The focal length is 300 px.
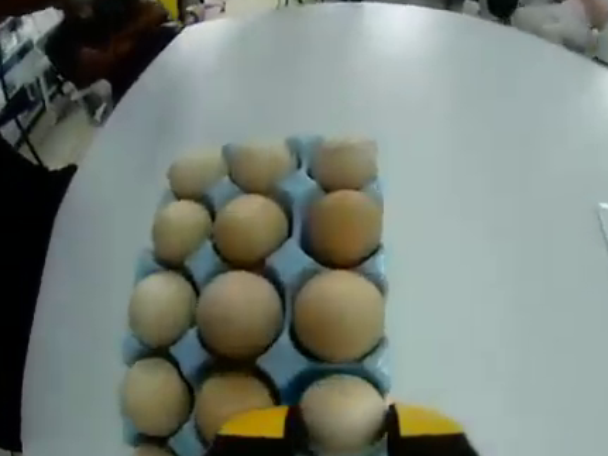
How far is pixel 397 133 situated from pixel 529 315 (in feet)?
0.739

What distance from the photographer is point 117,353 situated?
0.640 ft

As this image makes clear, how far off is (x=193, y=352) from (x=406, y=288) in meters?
0.138

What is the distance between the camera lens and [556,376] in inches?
4.73

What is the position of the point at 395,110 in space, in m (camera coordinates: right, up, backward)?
(0.108, 0.147, -0.334)

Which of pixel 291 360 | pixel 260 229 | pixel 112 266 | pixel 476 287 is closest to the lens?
pixel 291 360

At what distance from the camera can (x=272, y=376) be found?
0.123 meters

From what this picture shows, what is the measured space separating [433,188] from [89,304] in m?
0.346

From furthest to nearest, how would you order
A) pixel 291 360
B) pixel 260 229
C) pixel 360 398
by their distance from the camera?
pixel 260 229 > pixel 291 360 > pixel 360 398

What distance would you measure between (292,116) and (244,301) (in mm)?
287

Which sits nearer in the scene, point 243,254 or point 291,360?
point 291,360

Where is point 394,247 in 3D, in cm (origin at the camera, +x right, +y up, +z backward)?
(6.5, -1.4, -20.9)

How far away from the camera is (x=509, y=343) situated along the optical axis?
144 millimetres

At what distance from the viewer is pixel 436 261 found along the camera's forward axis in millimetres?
194

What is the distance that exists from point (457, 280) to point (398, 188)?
9.8 cm

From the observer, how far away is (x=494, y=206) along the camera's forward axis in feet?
0.706

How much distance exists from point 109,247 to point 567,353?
1.403 ft

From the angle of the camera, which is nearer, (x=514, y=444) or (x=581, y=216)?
(x=514, y=444)

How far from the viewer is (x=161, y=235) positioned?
6.38 inches

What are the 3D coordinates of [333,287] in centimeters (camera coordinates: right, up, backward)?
(1.3, -2.5, -12.5)

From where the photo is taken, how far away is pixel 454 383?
0.139m

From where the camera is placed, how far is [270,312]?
13.1 centimetres

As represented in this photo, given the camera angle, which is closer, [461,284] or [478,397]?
[478,397]
